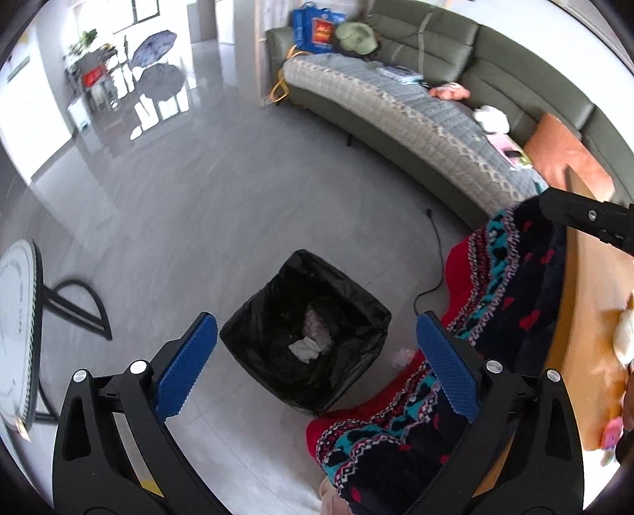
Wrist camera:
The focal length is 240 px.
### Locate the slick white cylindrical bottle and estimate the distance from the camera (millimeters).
slick white cylindrical bottle not found

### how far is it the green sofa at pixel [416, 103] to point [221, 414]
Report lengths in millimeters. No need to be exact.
1376

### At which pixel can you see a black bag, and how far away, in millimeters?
[349, 305], 646 mm

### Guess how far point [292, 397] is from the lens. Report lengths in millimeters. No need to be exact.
510

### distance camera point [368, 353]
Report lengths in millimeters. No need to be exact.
559

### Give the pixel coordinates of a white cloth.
[304, 349]

